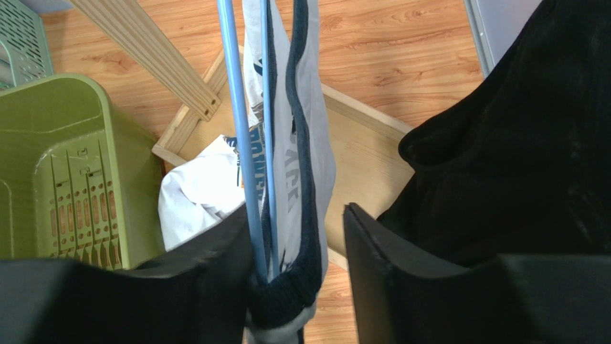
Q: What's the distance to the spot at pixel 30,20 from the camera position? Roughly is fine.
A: 64 cm.
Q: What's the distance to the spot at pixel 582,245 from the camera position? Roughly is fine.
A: 16 cm.
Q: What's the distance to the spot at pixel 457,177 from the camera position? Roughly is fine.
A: 28 cm.
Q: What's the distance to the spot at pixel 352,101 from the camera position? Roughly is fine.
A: 49 cm.
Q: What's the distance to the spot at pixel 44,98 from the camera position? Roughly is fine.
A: 46 cm.
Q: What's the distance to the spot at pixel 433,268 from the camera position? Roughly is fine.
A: 7 cm.
